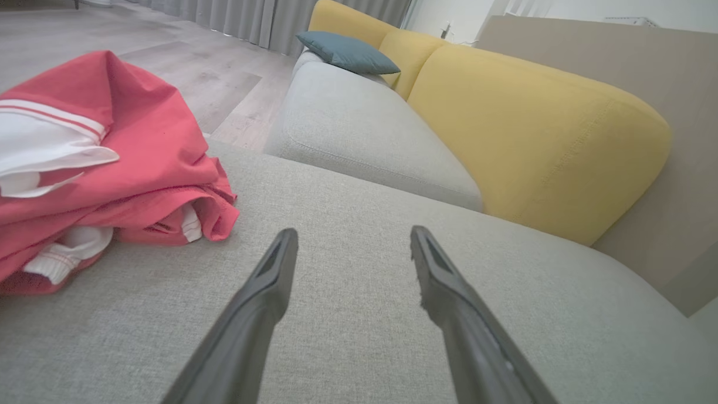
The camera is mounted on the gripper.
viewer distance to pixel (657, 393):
29.6 centimetres
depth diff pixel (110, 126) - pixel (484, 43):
-140.5 centimetres
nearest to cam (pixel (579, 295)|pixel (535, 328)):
Pixel (535, 328)
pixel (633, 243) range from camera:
71.9 centimetres
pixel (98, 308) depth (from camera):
17.5 centimetres
